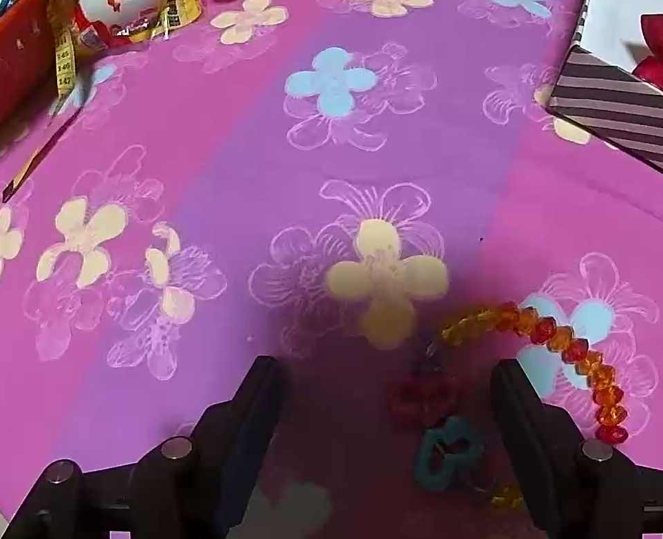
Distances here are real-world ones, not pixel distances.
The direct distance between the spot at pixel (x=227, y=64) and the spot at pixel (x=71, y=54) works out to 0.091 meters.
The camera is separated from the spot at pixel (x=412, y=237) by 0.140 meters.
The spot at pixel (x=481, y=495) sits 0.109 meters from the camera.
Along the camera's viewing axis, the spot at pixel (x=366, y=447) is 0.119 meters out.
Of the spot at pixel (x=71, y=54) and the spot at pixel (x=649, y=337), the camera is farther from the spot at pixel (x=71, y=54).
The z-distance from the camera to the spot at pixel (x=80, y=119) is 0.183 meters.
